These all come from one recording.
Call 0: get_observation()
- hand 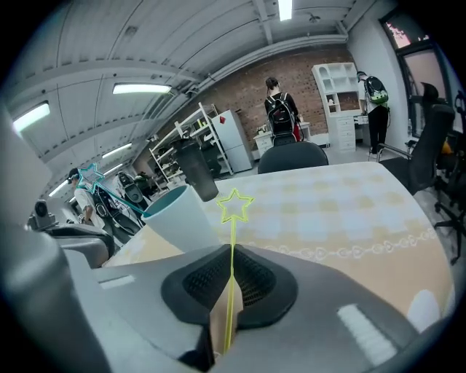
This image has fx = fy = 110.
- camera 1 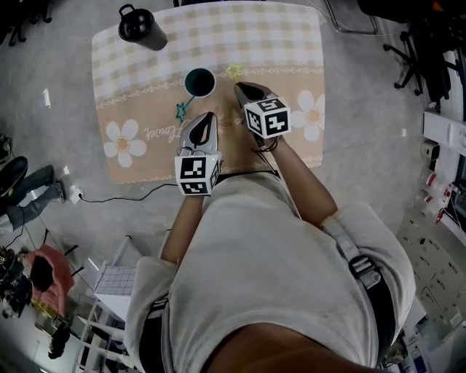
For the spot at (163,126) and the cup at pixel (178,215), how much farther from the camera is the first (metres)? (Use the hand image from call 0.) 3.38 m
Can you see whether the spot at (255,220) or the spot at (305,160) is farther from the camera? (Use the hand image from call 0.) the spot at (305,160)
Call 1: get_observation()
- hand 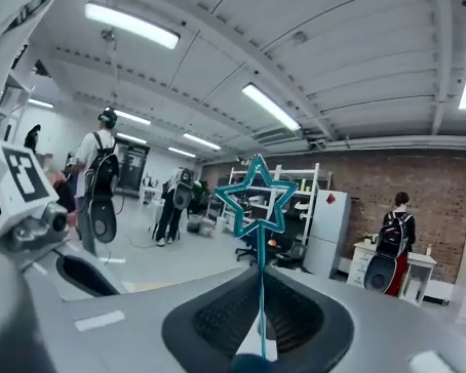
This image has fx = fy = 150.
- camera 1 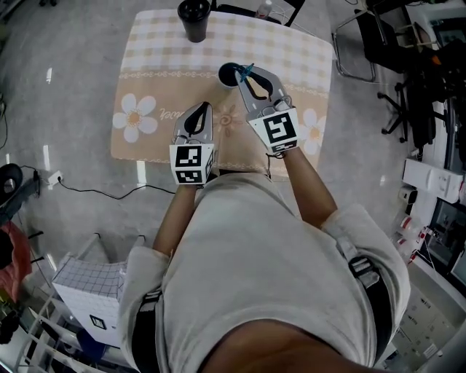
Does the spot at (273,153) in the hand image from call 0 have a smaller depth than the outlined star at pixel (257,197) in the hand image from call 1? yes
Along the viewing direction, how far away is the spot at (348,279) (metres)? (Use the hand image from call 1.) 1.71 m
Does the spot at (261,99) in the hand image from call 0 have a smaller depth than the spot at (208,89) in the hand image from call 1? yes
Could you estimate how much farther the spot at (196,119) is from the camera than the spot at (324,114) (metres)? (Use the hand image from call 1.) 1.69 m
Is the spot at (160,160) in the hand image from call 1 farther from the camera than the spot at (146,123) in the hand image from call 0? yes
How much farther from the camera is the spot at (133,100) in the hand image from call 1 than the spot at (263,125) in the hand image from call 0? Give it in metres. 0.95 m
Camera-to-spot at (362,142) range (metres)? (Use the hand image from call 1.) 2.10 m
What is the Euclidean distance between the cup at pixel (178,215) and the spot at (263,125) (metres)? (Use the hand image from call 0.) 3.04 m
